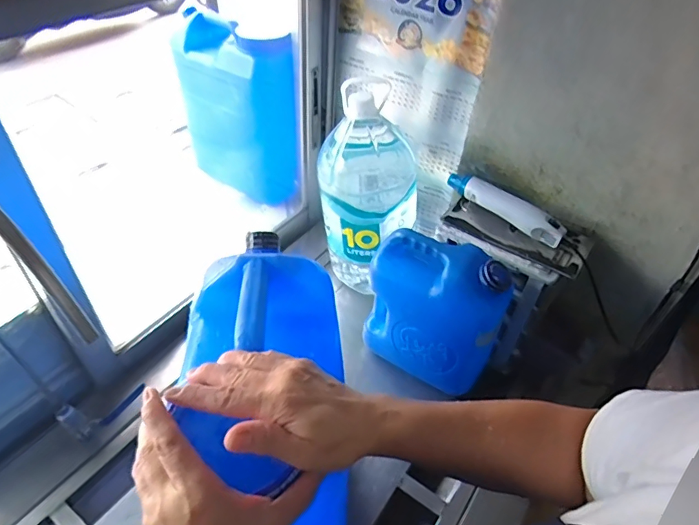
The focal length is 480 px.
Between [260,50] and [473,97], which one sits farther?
[260,50]

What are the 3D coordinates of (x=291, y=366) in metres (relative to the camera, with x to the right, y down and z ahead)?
(-0.045, 0.080, 0.369)

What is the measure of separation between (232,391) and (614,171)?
2.256ft

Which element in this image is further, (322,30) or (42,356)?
(322,30)

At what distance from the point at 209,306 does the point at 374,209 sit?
0.424 metres

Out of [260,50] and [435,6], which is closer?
[435,6]

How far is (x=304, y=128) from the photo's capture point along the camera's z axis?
40.83 inches

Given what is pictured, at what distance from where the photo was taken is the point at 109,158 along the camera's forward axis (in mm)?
2085

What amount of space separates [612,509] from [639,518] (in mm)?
27

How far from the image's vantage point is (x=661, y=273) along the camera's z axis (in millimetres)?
801

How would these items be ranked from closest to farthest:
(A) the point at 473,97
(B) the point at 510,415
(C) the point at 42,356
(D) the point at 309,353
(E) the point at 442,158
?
1. (B) the point at 510,415
2. (D) the point at 309,353
3. (C) the point at 42,356
4. (A) the point at 473,97
5. (E) the point at 442,158

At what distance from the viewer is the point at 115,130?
7.040 feet

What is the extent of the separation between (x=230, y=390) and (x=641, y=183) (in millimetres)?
701

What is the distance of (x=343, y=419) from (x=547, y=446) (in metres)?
0.169

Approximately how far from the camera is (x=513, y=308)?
0.834 meters

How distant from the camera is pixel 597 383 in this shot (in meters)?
0.965

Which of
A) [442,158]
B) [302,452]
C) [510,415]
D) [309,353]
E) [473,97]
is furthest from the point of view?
[442,158]

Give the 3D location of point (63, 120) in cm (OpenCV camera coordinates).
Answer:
(-137.9, -68.4, 230.4)

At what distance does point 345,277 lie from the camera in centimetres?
104.0

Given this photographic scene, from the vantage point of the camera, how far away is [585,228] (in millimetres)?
837

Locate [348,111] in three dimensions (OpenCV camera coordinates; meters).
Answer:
(-0.002, -0.265, 0.838)

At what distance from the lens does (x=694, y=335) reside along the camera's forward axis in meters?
1.820

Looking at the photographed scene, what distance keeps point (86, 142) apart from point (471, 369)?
6.611ft
